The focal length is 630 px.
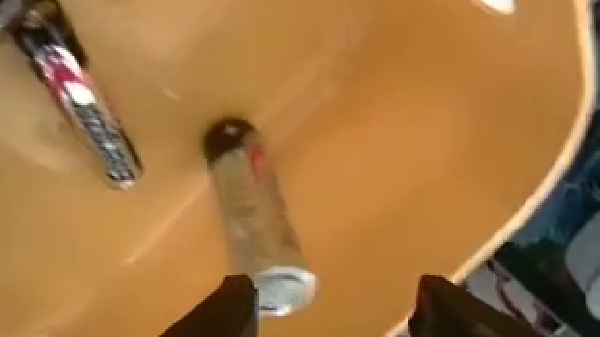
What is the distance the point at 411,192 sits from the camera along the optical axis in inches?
5.67

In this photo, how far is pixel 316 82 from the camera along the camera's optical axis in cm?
16.0

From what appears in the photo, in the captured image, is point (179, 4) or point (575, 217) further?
point (575, 217)

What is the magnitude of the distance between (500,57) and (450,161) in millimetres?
27

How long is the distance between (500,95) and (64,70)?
8.6 cm

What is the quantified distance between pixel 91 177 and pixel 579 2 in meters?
0.107

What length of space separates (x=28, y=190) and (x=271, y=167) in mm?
59

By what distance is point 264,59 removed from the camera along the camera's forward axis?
0.499ft

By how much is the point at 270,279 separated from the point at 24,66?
64 mm

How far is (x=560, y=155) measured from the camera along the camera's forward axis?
0.403 ft

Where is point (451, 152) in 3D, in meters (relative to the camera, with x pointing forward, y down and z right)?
(0.140, -0.003, 0.033)

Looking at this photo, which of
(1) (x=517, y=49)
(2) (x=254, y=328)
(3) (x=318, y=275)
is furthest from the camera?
(3) (x=318, y=275)

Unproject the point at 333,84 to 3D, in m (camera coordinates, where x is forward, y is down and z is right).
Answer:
(0.159, -0.021, 0.008)

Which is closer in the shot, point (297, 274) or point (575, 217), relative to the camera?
point (297, 274)

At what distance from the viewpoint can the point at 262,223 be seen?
0.132m

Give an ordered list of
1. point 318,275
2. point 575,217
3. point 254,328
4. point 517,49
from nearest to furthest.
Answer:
point 254,328 → point 517,49 → point 318,275 → point 575,217

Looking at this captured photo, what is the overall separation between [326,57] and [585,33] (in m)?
0.068

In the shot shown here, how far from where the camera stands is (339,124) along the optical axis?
0.518ft

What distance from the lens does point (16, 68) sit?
0.121m

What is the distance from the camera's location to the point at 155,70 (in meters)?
0.138

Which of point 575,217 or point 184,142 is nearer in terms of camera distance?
point 184,142

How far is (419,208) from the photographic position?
0.465ft

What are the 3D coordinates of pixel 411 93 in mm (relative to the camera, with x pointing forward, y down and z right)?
(147, -17, 25)
